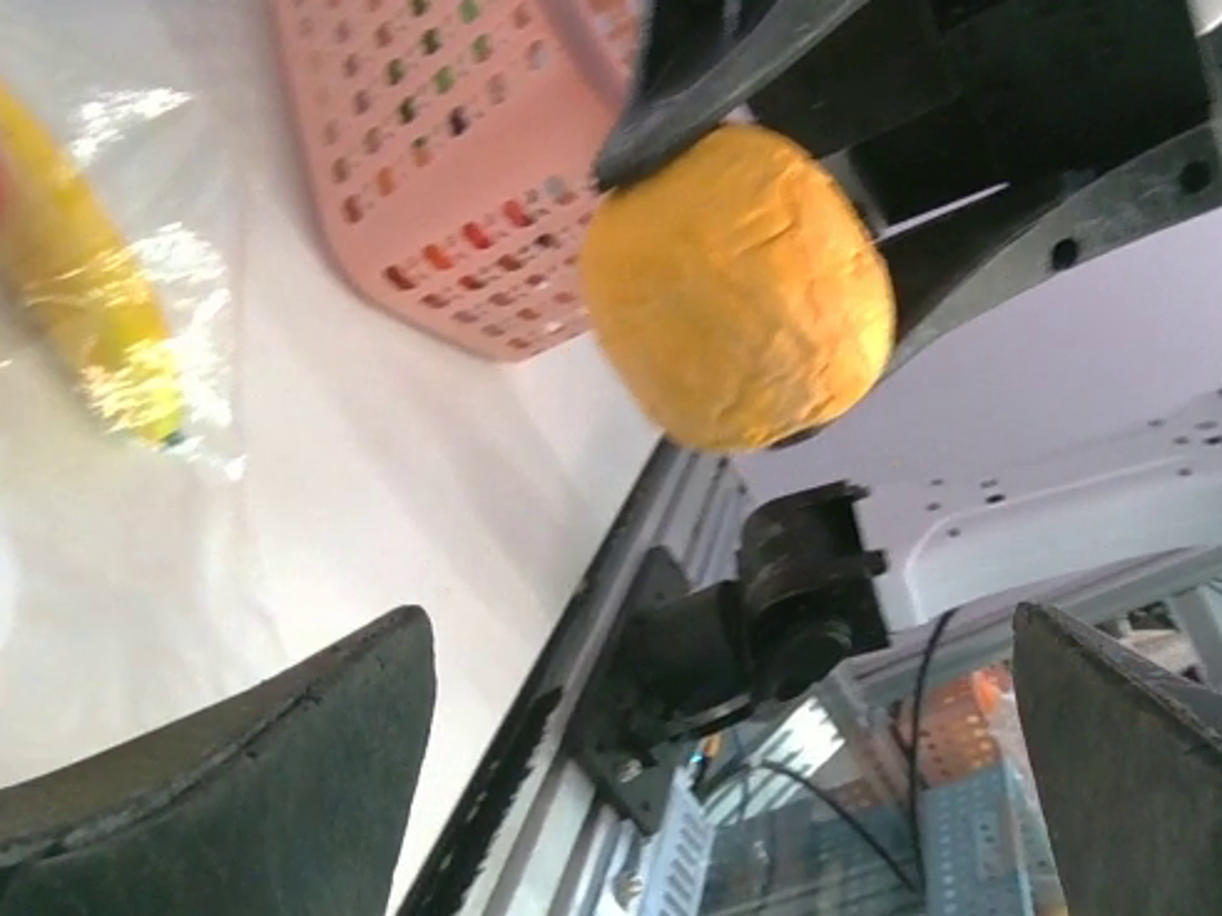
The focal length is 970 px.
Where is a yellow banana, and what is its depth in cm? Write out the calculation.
Pixel: (58, 247)
Edge pixels: (1, 273), (99, 205)
Span in pixels = √((99 − 1)² + (273 − 205)²) = 119 px
True span ≈ 3.7 cm
Depth = focal length × true span / span in pixels = 970 × 3.7 / 119 = 30.2 cm
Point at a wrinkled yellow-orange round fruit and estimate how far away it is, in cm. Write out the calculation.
Pixel: (737, 277)
Edge pixels: (663, 170), (816, 424)
Span in pixels = √((816 − 663)² + (424 − 170)²) = 297 px
True span ≈ 5.4 cm
Depth = focal length × true span / span in pixels = 970 × 5.4 / 297 = 17.6 cm
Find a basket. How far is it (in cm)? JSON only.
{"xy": [456, 41], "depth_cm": 41.3}
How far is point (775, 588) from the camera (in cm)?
46.9
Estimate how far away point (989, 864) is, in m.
0.765
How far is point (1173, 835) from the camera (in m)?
0.095
